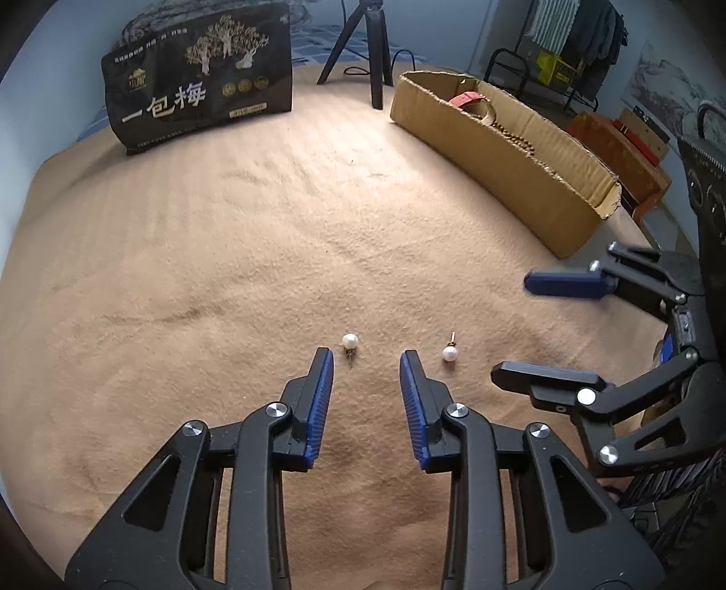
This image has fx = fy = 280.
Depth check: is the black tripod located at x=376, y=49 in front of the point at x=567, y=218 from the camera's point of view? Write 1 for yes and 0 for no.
0
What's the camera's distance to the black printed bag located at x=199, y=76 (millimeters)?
Roughly 209 mm.
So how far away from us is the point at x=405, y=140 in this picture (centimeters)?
Maybe 27.4 cm.
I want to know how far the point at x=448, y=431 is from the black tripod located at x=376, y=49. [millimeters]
~415 mm
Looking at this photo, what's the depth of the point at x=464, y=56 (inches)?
The point at x=464, y=56 sits about 57.4 in away.
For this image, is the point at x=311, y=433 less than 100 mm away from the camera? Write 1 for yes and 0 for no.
1
